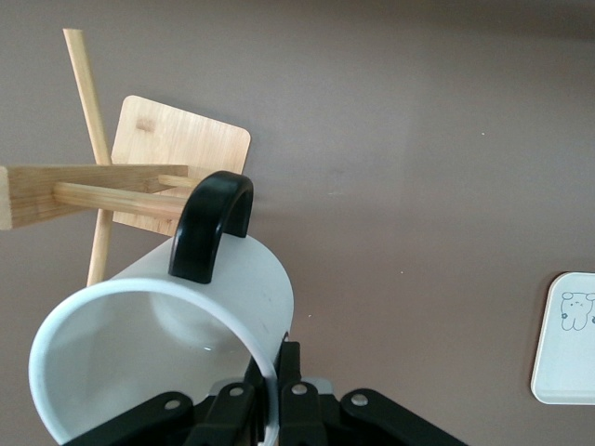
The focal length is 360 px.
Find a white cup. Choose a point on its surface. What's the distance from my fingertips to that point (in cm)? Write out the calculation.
Where the fingertips would meet: pixel (277, 363), depth ≈ 16.4 cm
White cup: pixel (145, 334), depth ≈ 18.6 cm
Forward = object depth - fingertip depth = 18.6 - 16.4 = 2.2 cm
Right of the fingertips ≈ -7.0 cm
Down from the fingertips ≈ -0.7 cm
Straight-line distance = √(forward² + right² + down²) = √(2.2² + (-7.0)² + (-0.7)²) = 7.4 cm
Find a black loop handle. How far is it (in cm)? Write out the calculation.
Position in the image: (218, 208)
Opposite edges: (197, 281), (229, 171)
Size in the image = √((229 - 197)² + (281 - 171)²) = 115 px
Physical size ≈ 4.3 cm
Distance = focal length × physical size / size in the image = 360 × 4.3 / 115 = 13.5 cm
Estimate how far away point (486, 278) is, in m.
0.534
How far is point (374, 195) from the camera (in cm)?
49.6
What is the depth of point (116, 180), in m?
0.242
